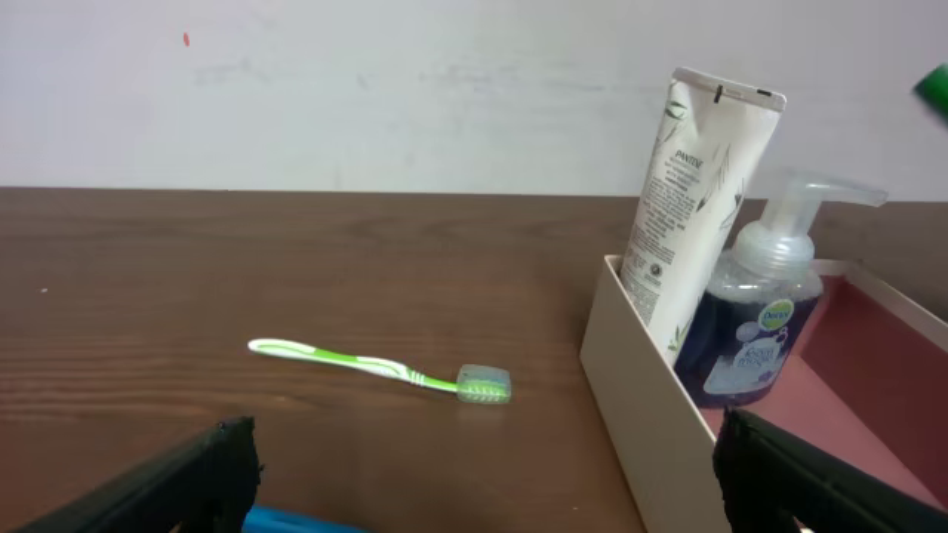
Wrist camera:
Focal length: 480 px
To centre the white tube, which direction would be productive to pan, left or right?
Right.
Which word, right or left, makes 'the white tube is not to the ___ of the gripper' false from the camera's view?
Right.
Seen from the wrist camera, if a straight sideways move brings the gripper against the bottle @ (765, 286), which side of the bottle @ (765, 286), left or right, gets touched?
Left.
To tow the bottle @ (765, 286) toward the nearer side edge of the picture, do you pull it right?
Yes.
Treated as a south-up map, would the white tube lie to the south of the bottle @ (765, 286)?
Yes.
